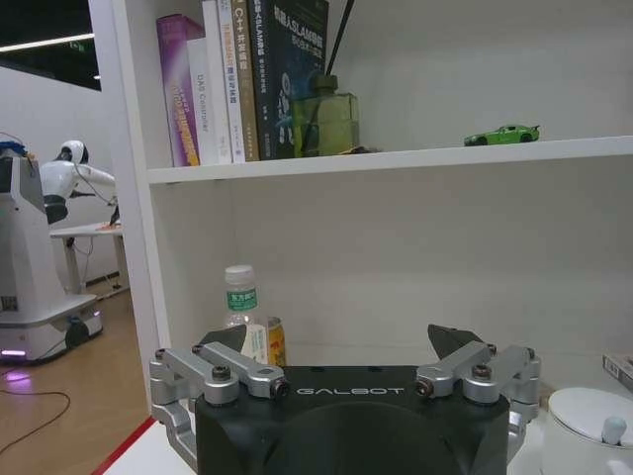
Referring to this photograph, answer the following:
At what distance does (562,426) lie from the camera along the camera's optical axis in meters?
0.351

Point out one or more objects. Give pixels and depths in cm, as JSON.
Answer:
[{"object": "small bottle", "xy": [241, 301], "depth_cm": 53.9}, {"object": "green toy car", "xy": [504, 134], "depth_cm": 45.2}]

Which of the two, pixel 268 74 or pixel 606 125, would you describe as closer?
pixel 268 74

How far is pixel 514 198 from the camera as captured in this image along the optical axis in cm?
63.0

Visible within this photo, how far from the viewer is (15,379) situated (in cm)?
229.0

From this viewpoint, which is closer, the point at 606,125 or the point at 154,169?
the point at 154,169

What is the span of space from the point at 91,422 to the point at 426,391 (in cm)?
217.5

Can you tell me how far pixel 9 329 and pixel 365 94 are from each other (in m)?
2.767

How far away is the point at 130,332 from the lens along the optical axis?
113.13 inches

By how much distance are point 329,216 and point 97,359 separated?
2409 mm

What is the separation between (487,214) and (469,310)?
0.560 feet

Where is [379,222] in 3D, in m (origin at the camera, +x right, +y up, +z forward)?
(0.110, 0.037, 0.689)

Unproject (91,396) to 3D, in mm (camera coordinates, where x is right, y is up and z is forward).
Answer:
(-1202, -817, 2051)

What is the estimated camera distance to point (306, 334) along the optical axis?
2.499 feet

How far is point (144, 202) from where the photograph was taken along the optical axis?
1.685 ft

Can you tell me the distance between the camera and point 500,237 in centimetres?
64.7

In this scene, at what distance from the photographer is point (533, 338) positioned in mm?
663

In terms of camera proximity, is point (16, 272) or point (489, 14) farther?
point (16, 272)
